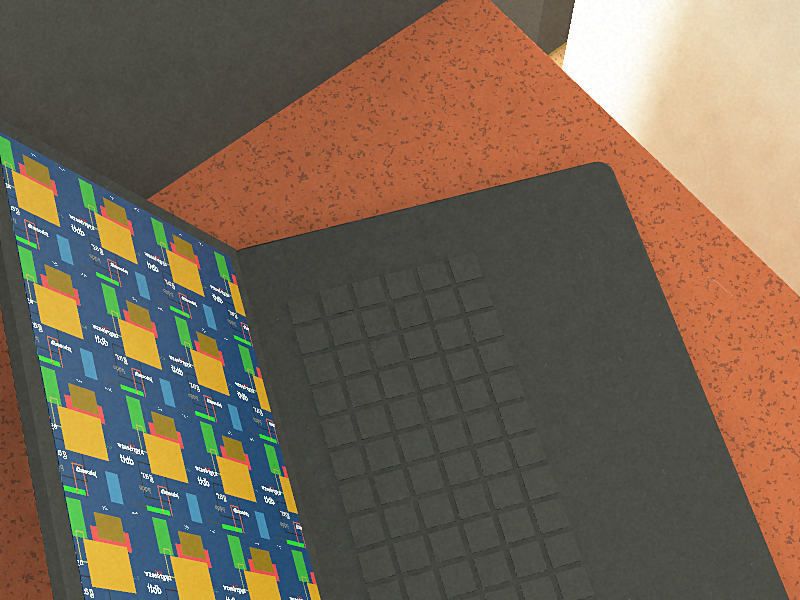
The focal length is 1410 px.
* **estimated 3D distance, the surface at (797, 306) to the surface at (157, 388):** 14.8 inches
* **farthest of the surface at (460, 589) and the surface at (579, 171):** the surface at (579, 171)
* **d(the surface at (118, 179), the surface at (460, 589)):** 11.8 inches
